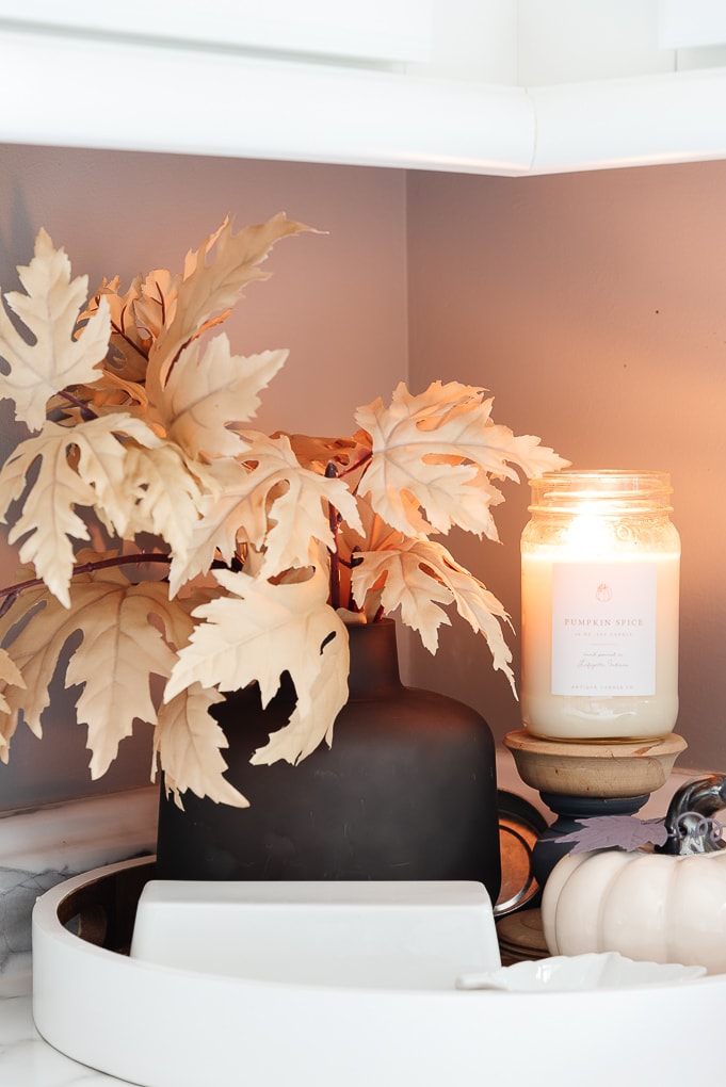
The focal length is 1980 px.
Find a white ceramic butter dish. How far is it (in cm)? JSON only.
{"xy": [321, 931], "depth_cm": 88.8}
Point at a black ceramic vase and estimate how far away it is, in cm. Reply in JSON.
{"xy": [349, 790], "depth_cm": 94.0}
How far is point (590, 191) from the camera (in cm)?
114.8
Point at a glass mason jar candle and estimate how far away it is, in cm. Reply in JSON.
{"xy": [601, 607], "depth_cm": 101.3}
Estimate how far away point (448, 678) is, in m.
1.250
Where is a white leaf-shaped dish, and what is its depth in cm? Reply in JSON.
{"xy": [580, 975], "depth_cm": 88.4}
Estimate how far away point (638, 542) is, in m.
1.021
